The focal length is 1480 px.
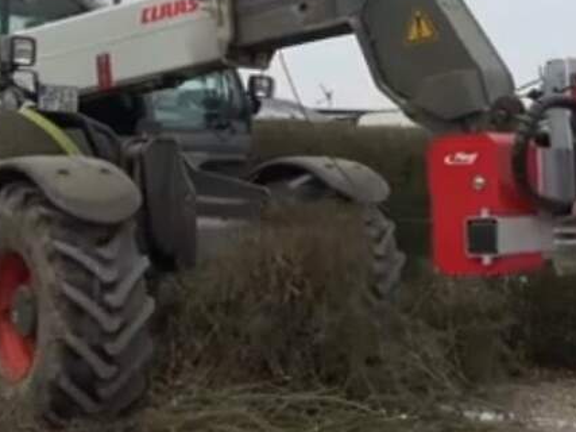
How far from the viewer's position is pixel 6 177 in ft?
23.3

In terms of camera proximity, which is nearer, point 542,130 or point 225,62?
point 542,130

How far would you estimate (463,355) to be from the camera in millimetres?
8097

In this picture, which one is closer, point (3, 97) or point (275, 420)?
point (275, 420)

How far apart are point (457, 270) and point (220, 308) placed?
1338 millimetres

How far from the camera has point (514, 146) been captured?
20.3 feet

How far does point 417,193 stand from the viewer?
11319mm

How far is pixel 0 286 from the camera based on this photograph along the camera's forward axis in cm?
709

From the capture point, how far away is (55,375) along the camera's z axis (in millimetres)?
6414

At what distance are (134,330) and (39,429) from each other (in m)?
0.58

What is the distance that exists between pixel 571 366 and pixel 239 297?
4.15 metres

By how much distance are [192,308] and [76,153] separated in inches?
41.9

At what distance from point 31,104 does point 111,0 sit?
1515mm

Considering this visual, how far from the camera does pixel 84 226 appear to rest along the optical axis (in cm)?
669

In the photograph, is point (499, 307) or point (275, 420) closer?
point (275, 420)

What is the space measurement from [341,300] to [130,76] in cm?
189

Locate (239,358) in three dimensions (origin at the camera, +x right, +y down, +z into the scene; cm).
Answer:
(-23, 68, 707)

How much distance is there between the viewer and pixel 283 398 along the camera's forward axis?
6936mm

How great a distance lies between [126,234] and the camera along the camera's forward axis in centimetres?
678

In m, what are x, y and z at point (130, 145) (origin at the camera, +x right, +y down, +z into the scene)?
(-0.83, -0.37, 7.78)

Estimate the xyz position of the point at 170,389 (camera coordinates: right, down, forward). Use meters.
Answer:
(-0.55, 0.81, 6.95)
